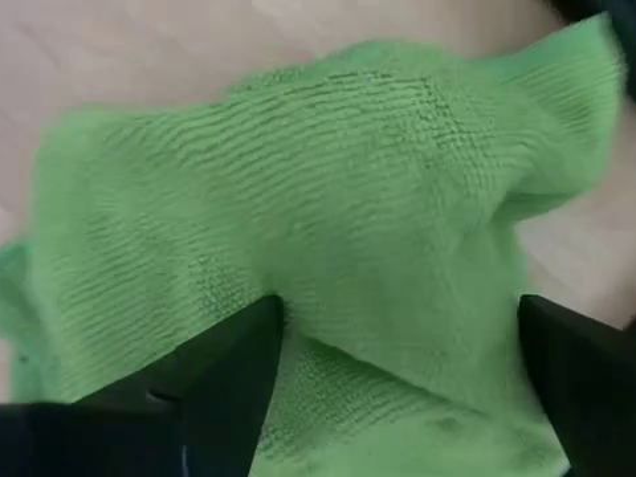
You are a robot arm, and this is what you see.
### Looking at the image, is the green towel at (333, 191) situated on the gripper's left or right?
Left

